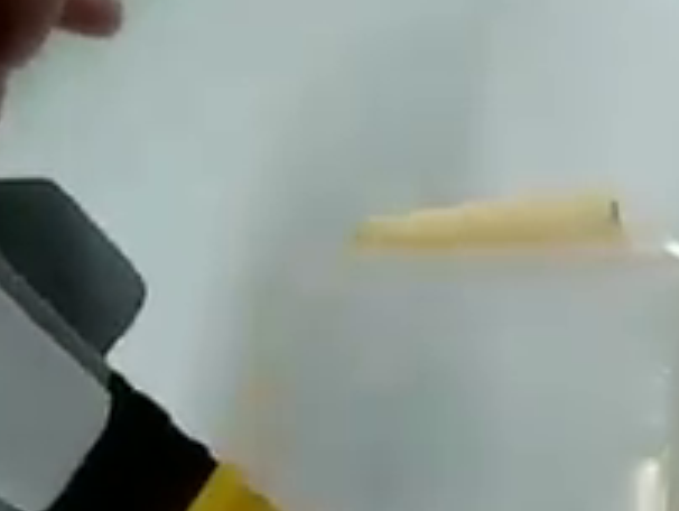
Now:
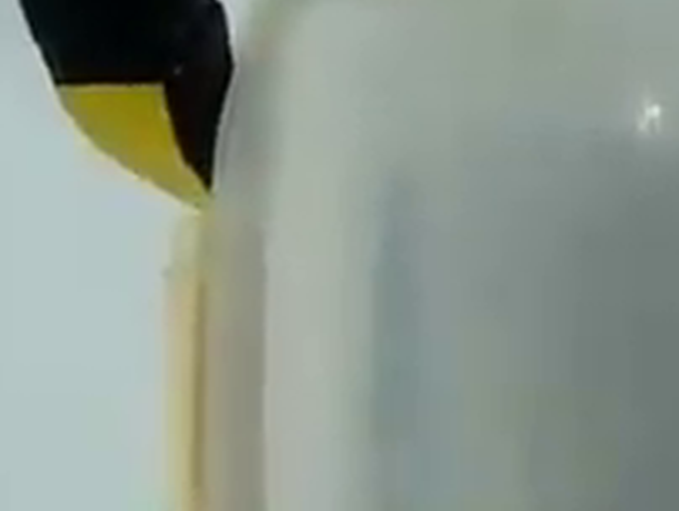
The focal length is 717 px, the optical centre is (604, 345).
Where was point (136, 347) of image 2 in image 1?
hidden
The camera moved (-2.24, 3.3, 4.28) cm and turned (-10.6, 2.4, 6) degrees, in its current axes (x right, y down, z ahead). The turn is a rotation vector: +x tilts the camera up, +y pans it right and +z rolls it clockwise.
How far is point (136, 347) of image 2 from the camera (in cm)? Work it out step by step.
In image 1: hidden, so can't triangulate
Depth by eye ≈ 18.7 cm
